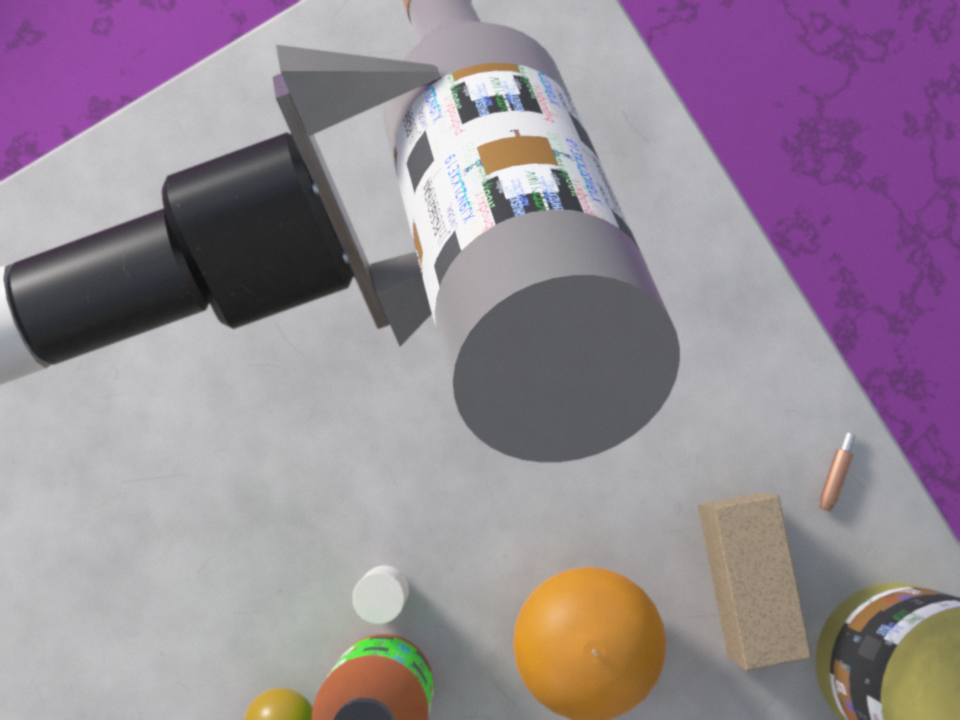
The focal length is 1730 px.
**Checking: how far is pixel (235, 325) from my camera right now?**
Pixel (235, 325) sits 27.4 inches from the camera.

**I'm checking: the box at (754, 581) further than 44 inches from the camera?**
nope

**Let me know the depth of the cylinder at (380, 595).**
The z-distance from the camera to the cylinder at (380, 595) is 35.3 inches.

**Distance, the box at (754, 581) to the bottle at (524, 247)?**
Going straight from the box at (754, 581) to the bottle at (524, 247) covers 15.2 inches.

